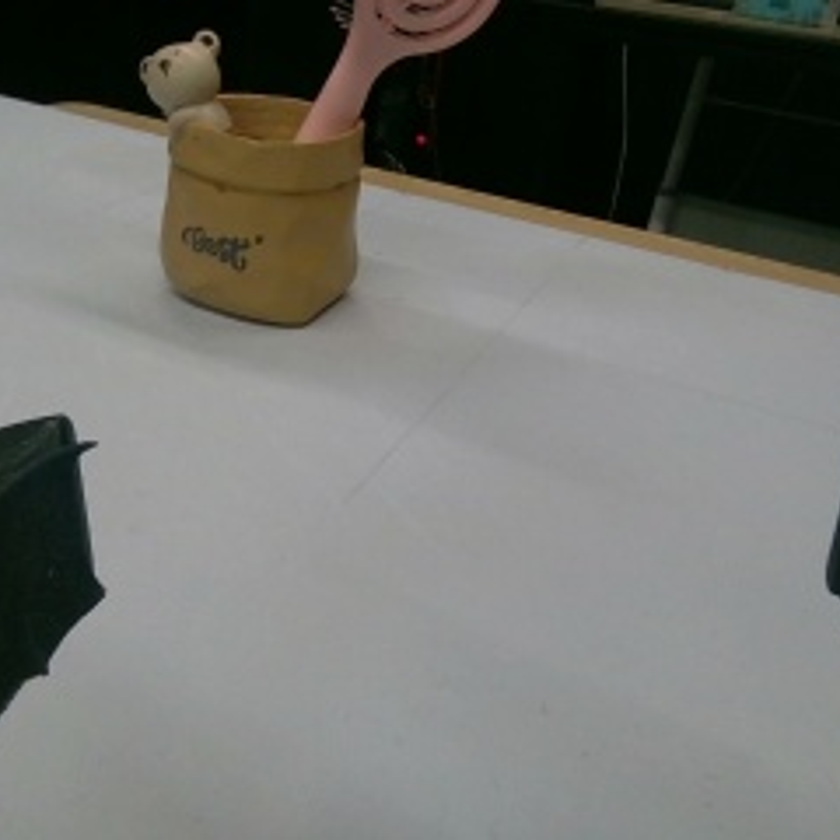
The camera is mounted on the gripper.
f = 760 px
Tell me how wide the tan pot is.
(1) 75 mm
(2) 34 mm
Answer:
1
Say the depth of the tan pot.
(1) 33 mm
(2) 144 mm
(3) 299 mm
(4) 69 mm
Answer:
3
